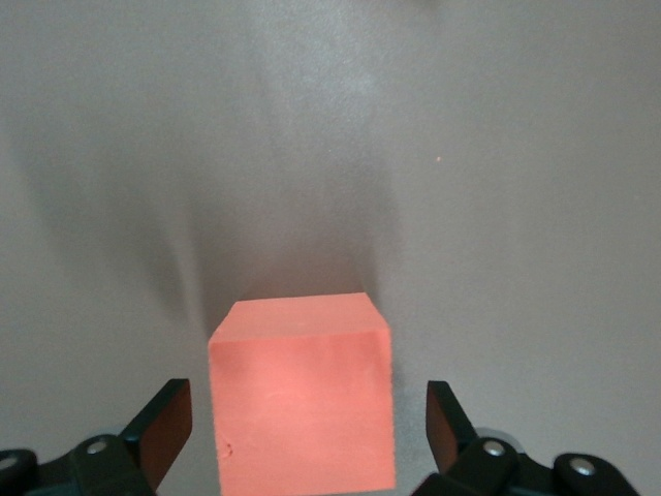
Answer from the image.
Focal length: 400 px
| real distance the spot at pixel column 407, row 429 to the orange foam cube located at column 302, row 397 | 9 centimetres |
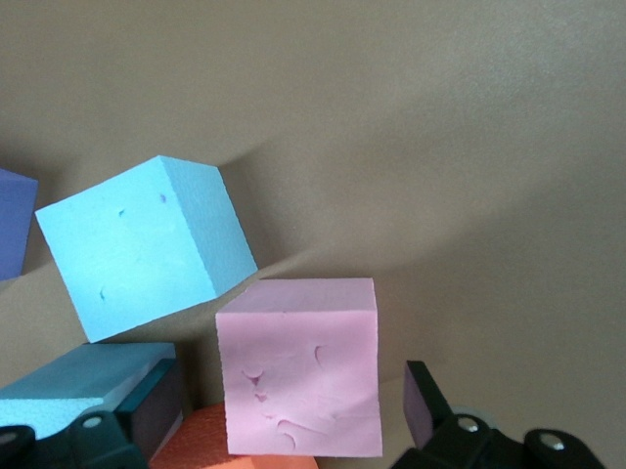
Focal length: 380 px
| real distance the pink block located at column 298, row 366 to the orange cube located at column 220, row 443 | 6 centimetres |
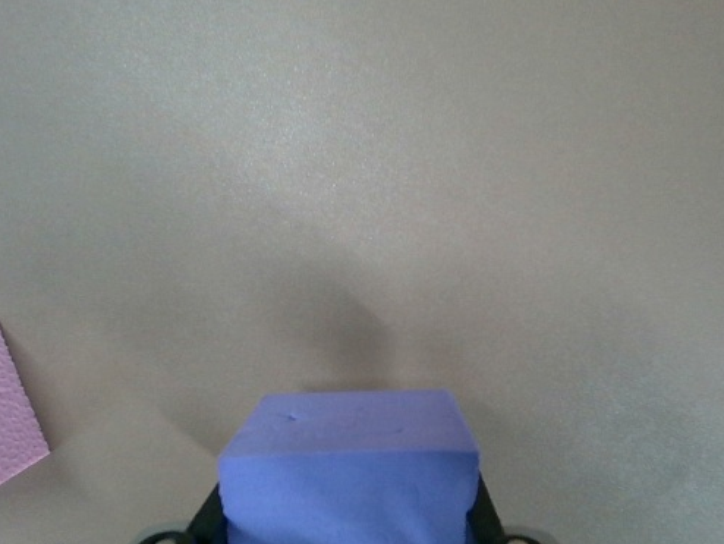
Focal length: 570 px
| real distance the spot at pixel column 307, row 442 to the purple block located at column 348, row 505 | 2 centimetres |
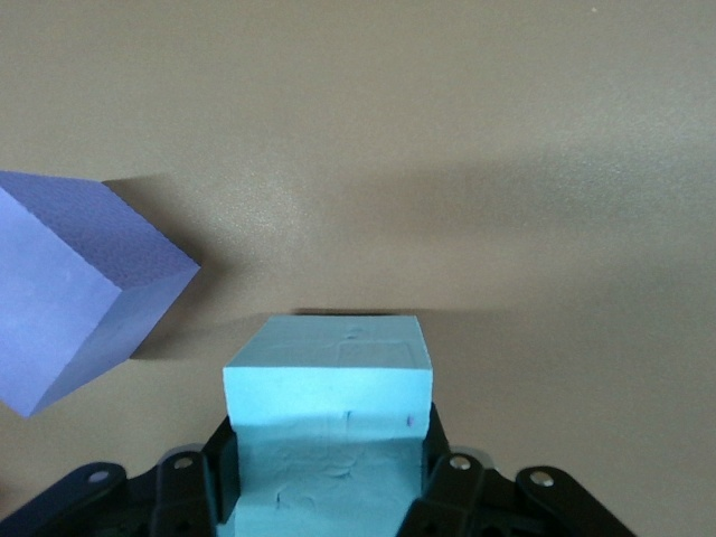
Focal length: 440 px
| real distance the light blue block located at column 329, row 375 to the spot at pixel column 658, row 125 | 17 centimetres |
